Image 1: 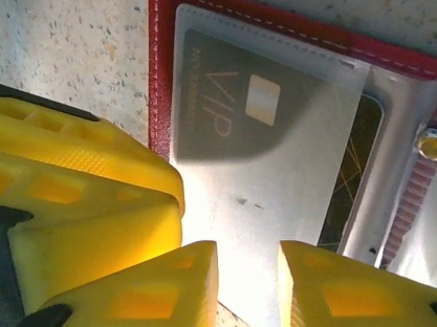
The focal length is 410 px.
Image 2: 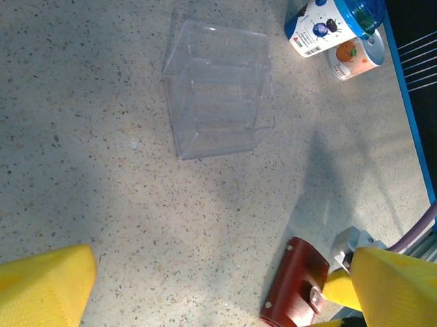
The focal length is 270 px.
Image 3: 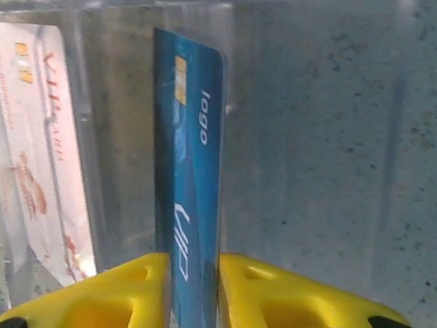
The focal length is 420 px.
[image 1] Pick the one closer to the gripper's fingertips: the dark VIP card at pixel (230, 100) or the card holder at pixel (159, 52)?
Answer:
dark VIP card
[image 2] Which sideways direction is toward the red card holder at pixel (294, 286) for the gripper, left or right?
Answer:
right
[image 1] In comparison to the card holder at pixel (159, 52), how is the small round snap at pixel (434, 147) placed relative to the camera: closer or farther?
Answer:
closer
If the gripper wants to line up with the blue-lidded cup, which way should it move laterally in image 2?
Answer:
right
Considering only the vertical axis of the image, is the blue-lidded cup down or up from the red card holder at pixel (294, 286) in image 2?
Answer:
up
